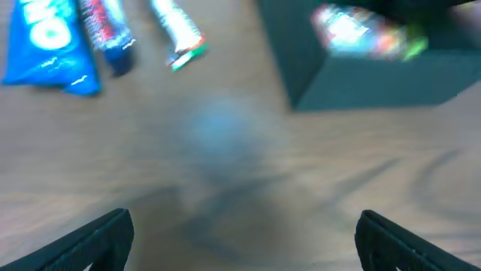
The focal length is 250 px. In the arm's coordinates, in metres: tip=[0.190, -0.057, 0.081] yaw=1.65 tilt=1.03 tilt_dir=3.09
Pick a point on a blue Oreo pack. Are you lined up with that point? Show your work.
Blue Oreo pack: pixel (49, 59)
Where the gripper would land if it went straight down: (211, 251)
Error right in the picture ≈ -0.138 m
Error up in the picture ≈ 0.124 m
Picture right, in the arm's axes = (cos(yaw), sin(yaw)) = (cos(1.65), sin(1.65)) = (-0.079, 0.997)
Picture up, in the arm's axes = (-sin(yaw), cos(yaw)) = (-0.997, -0.079)
Move = error right * picture right + error up * picture up = -0.138 * (-0.079, 0.997) + 0.124 * (-0.997, -0.079) = (-0.113, -0.147) m
New position = tip + move = (0.190, -0.057) + (-0.113, -0.147) = (0.077, -0.204) m
Distance to move = sqrt((-0.113)^2 + (-0.147)^2) = 0.185 m
Lined up (within 0.02 m)? 0.185 >= 0.02, so no
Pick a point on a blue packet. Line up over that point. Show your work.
Blue packet: pixel (113, 40)
Where the gripper would land if it went straight down: (211, 251)
Error right in the picture ≈ -0.101 m
Error up in the picture ≈ 0.157 m
Picture right, in the arm's axes = (cos(yaw), sin(yaw)) = (cos(1.65), sin(1.65)) = (-0.079, 0.997)
Picture up, in the arm's axes = (-sin(yaw), cos(yaw)) = (-0.997, -0.079)
Move = error right * picture right + error up * picture up = -0.101 * (-0.079, 0.997) + 0.157 * (-0.997, -0.079) = (-0.149, -0.113) m
New position = tip + move = (0.190, -0.057) + (-0.149, -0.113) = (0.041, -0.170) m
Distance to move = sqrt((-0.149)^2 + (-0.113)^2) = 0.187 m
Lined up before the move (within 0.02 m)? 0.187 >= 0.02, so no
